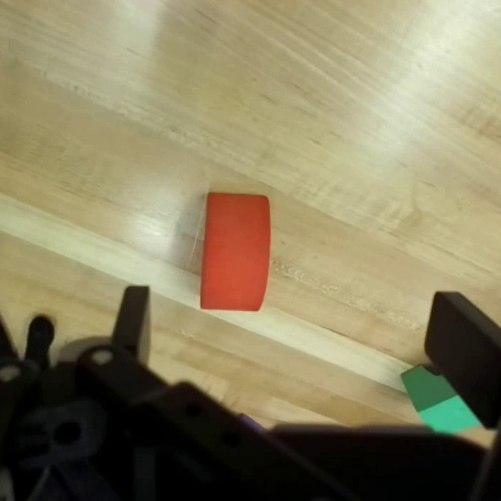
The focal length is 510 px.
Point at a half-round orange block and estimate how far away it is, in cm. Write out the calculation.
Pixel: (239, 223)
Edge pixels: (232, 309), (240, 194)
Apparent size = √((240 - 232)² + (309 - 194)²) = 115 px
Real size ≈ 6.7 cm
Distance = focal length · real size / apparent size = 510 · 6.7 / 115 = 29.7 cm
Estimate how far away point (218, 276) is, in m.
0.281
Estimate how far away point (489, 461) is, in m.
0.076
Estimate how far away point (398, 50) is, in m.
0.259
